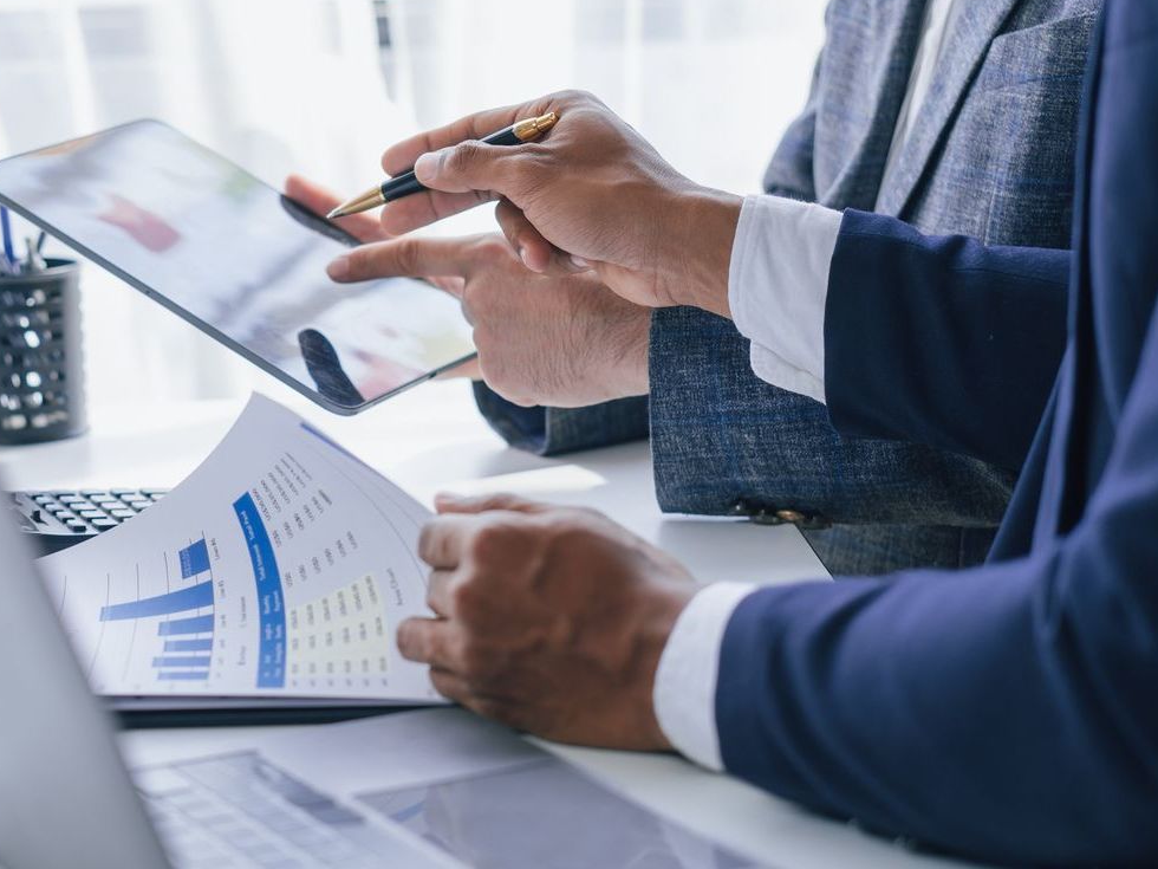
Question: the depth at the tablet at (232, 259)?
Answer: ~101.9 centimetres

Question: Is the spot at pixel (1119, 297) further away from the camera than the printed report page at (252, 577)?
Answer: No

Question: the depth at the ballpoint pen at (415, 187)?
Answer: ~103.9 centimetres

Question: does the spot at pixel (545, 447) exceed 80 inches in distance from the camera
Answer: No

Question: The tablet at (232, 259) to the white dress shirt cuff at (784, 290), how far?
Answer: ~26.9 centimetres

